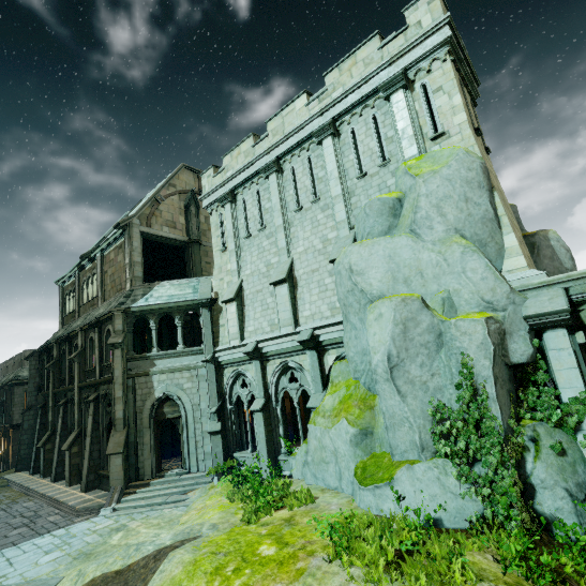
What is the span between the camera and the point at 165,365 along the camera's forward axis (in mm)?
17679

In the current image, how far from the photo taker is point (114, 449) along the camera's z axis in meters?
15.5

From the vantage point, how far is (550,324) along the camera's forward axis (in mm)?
8669

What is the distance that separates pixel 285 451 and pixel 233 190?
13.4m

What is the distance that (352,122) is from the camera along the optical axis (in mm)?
14216

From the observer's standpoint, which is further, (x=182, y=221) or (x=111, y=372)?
(x=182, y=221)

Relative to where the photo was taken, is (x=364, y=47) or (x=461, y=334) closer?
(x=461, y=334)

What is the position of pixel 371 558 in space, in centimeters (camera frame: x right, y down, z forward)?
(146, 500, 645)

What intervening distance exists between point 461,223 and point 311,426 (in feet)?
25.8

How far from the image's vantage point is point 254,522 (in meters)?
9.55

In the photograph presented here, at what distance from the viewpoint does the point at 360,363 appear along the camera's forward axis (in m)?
11.4

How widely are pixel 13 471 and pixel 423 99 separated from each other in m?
35.8

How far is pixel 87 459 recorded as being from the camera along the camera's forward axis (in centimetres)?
1722

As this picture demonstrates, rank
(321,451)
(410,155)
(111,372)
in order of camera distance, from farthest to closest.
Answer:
(111,372) → (410,155) → (321,451)

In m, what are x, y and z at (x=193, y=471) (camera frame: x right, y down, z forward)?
(-4.90, 8.76, 16.39)

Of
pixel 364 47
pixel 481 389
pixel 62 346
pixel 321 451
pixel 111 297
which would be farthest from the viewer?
pixel 62 346

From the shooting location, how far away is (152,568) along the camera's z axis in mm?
8073

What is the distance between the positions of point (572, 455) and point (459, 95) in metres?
10.8

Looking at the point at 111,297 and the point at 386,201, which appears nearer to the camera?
the point at 386,201

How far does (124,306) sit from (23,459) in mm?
17755

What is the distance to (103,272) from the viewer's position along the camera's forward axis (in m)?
22.7

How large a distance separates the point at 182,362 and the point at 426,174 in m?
14.2

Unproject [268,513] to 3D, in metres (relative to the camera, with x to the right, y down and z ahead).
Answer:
(-0.72, 6.27, 9.61)
